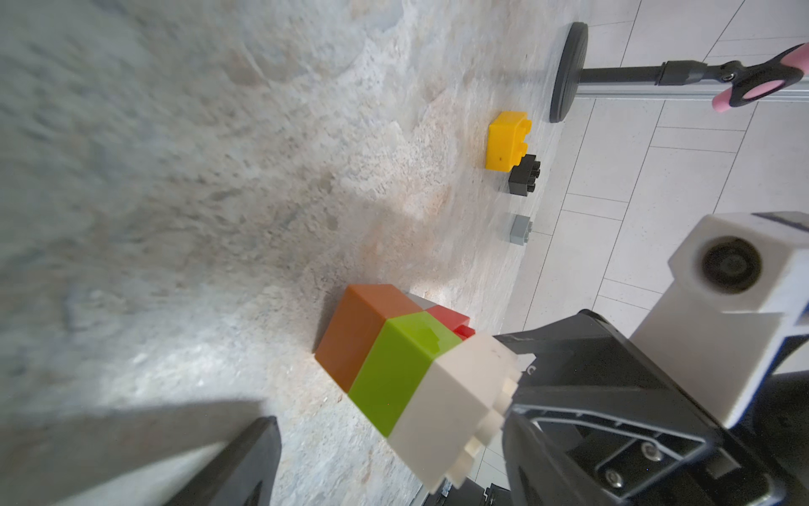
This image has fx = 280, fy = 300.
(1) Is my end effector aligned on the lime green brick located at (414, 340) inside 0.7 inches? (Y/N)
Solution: N
